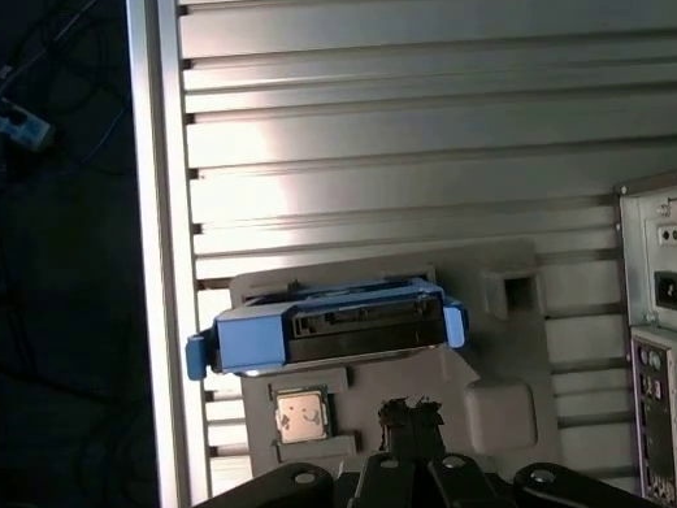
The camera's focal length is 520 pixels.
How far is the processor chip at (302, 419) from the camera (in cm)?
36.4
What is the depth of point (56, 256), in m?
1.16
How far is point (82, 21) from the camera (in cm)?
117.4
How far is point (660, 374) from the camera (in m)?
0.32
